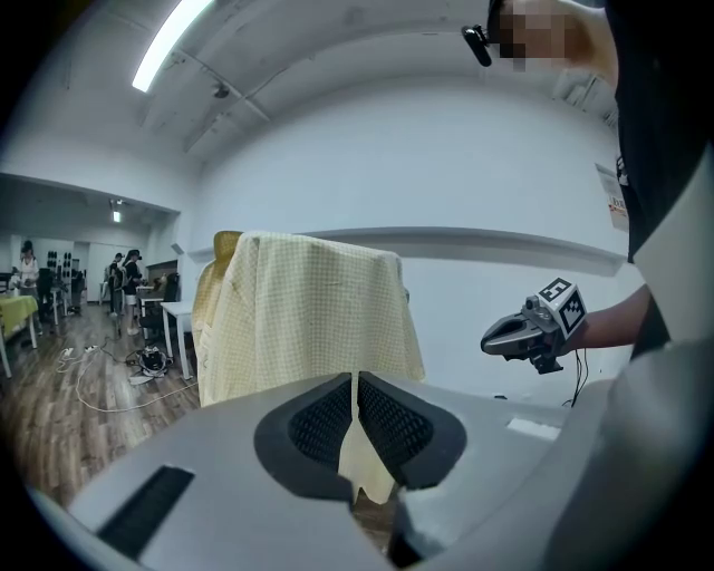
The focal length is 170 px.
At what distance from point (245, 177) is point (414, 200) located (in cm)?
181.6

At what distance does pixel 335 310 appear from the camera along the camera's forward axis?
0.218 m

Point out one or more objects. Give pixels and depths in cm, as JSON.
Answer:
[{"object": "garment", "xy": [300, 323], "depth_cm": 20.0}]

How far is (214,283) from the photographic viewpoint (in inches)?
9.63

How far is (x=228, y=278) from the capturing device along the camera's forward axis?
19.3 centimetres

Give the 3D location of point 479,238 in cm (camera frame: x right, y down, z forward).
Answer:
(82.1, -33.0, 97.3)

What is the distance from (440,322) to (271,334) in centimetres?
111.5

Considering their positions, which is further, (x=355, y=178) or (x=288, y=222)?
(x=288, y=222)

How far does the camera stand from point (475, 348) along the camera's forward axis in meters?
0.978

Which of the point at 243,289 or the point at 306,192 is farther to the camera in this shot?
the point at 306,192

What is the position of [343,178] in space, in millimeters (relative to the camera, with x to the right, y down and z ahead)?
(-105, -795, 1117)

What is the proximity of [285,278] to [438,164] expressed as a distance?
1235 mm

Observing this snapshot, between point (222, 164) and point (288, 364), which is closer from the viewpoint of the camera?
point (288, 364)

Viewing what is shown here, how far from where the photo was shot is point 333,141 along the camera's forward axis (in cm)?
114.2

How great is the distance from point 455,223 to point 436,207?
150 millimetres

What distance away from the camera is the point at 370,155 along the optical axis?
1.045m

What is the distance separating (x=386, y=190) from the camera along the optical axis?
102.0 cm

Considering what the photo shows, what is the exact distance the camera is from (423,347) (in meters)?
1.093
